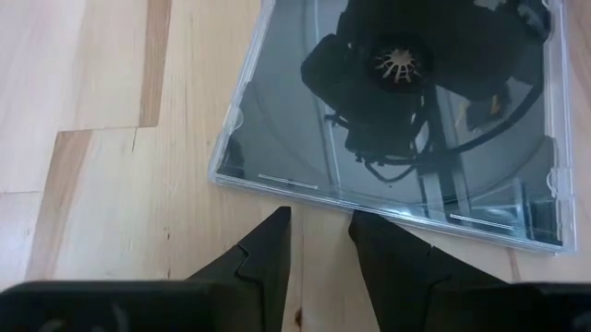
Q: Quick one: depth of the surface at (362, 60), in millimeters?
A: Approx. 128 mm
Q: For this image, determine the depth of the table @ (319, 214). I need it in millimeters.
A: Approx. 112 mm
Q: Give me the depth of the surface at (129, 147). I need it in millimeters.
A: Approx. 122 mm
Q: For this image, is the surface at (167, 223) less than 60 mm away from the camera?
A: No
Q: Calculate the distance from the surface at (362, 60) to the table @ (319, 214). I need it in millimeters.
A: Approx. 68 mm
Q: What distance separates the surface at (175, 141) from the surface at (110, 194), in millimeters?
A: Approx. 32 mm
